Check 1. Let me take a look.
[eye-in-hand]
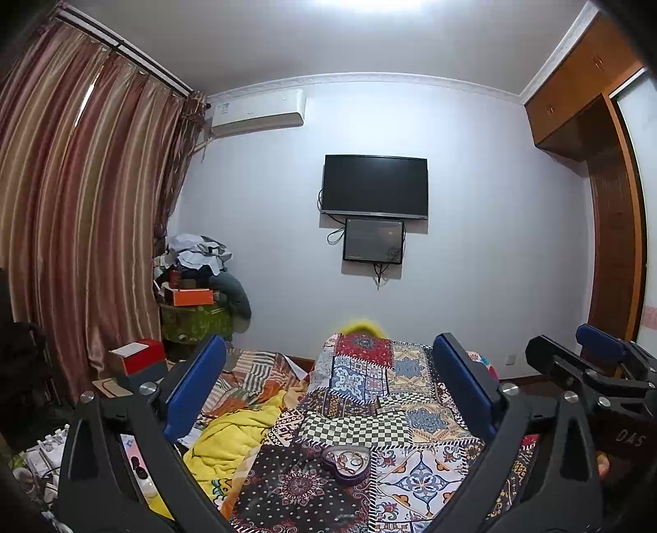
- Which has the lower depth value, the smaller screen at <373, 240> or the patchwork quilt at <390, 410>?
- The patchwork quilt.
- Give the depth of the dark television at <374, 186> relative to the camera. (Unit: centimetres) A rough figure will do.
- 164cm.
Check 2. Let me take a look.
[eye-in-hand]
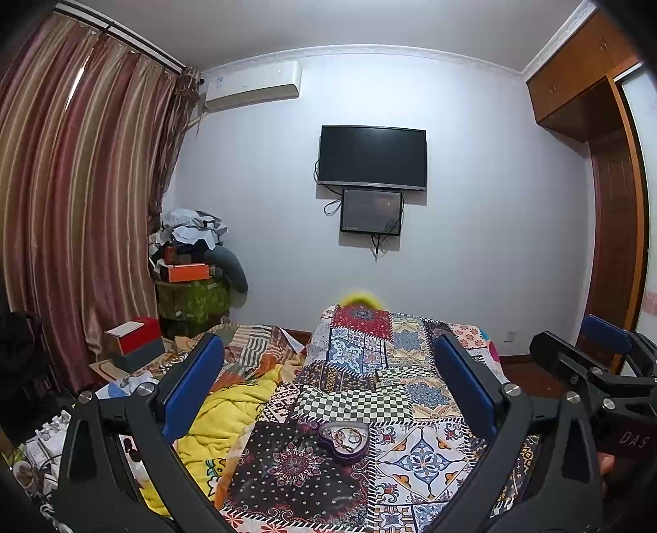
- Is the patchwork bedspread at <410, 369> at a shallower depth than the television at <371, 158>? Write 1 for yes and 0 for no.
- 1
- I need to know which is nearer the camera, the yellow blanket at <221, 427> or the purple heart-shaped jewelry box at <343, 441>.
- The purple heart-shaped jewelry box.
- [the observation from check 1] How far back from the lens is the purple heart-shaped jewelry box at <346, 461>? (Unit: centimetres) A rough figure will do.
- 38cm.
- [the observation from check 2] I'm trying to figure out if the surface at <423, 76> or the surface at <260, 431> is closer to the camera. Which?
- The surface at <260, 431>.
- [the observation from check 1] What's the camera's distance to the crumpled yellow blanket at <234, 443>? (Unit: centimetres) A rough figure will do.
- 46cm.
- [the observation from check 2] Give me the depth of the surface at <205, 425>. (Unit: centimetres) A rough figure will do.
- 44cm.
